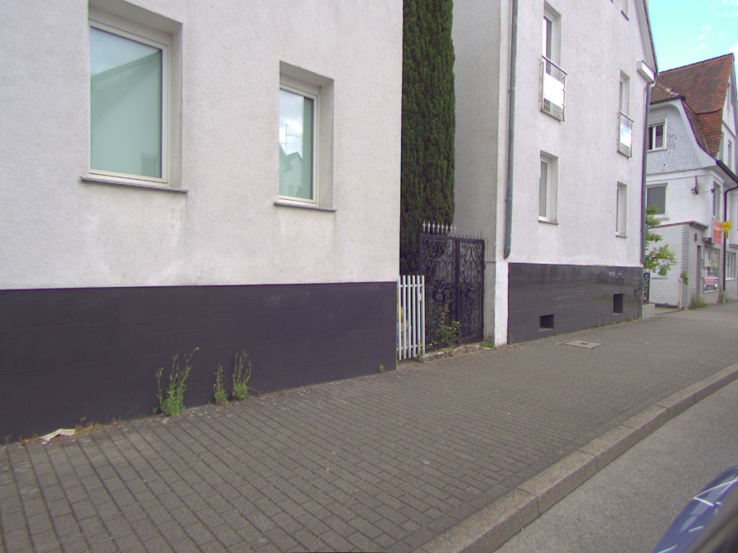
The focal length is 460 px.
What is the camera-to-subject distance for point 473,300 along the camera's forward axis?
8.21 metres

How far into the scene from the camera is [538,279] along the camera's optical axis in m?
9.38

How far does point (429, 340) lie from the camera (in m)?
7.14

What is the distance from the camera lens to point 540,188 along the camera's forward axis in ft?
30.7

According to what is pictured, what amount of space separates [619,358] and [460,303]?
2.62 m

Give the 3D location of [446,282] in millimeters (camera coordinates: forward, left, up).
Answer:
(7561, -1257, -95)

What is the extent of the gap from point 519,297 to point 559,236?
6.88ft

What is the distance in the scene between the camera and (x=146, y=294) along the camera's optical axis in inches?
153

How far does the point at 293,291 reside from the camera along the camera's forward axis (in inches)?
196

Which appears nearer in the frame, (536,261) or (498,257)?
(498,257)

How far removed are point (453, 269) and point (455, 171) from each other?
1589 millimetres

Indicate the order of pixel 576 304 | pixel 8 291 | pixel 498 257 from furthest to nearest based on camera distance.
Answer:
pixel 576 304 > pixel 498 257 > pixel 8 291

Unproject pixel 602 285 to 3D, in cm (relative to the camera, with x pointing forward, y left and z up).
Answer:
(1189, -585, -22)

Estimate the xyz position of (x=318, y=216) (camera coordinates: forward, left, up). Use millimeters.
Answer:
(5234, 588, 669)

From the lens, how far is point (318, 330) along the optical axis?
5.29 metres

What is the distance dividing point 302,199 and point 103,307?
2.50 metres

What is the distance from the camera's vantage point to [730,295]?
81.5ft

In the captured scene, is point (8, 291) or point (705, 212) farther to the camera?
point (705, 212)

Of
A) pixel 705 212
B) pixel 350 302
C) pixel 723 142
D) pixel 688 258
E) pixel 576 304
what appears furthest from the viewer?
pixel 723 142

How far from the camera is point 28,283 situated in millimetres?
3286

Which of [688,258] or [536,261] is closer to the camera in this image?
[536,261]

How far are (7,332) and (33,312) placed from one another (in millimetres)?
208

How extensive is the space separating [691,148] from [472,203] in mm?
18312
